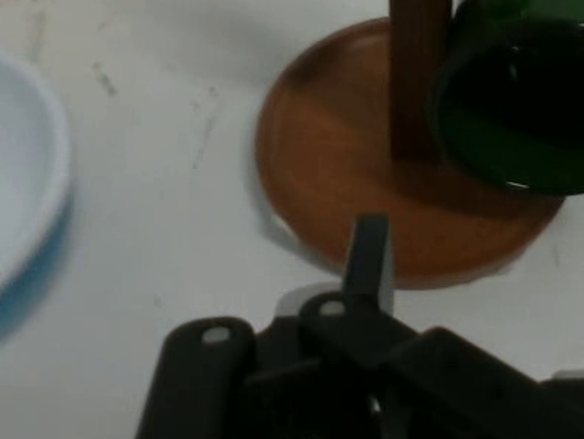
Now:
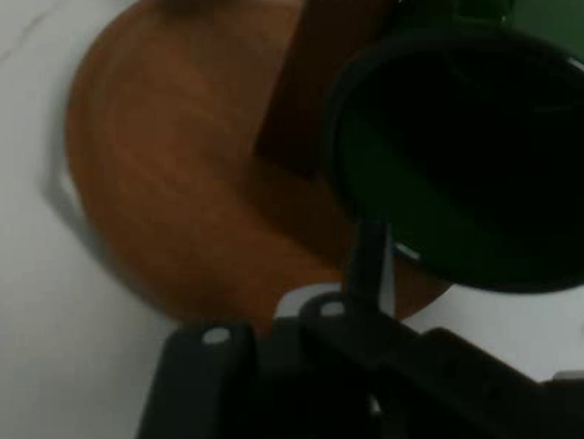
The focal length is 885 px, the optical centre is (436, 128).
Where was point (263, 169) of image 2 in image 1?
[402, 167]
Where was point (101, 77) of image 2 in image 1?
[271, 143]
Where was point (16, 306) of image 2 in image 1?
[278, 311]
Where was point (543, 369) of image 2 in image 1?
out of view
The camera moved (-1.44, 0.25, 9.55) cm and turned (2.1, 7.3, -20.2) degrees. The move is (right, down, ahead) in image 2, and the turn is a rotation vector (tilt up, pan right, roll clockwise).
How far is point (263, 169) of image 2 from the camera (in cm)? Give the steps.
Same point in image 1: (402, 167)
Lens distortion: small
With the camera's turn undone = (402, 167) rotated by (-2.1, -7.3, 20.2) degrees = (273, 165)
Parallax in x = 273 - 263 = 10 px
Pixels from centre = 273 - 436 = -163 px
Depth = (focal length * move right - pixels from centre * move ahead) / parallax = (885 * (-1.44) - (-163) * 9.55) / 10 = (-1274.4 - (-1556.65)) / 10 = 282.25 / 10 = 28.2 cm
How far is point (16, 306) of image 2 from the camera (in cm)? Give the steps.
Same point in image 1: (278, 311)
Lens distortion: small
With the camera's turn undone = (278, 311) rotated by (-2.1, -7.3, 20.2) degrees = (96, 263)
Parallax in x = 96 - 16 = 80 px
Pixels from centre = 96 - 436 = -340 px
Depth = (focal length * move right - pixels from centre * move ahead) / parallax = (885 * (-1.44) - (-340) * 9.55) / 80 = (-1274.4 - (-3247)) / 80 = 1972.6 / 80 = 24.7 cm
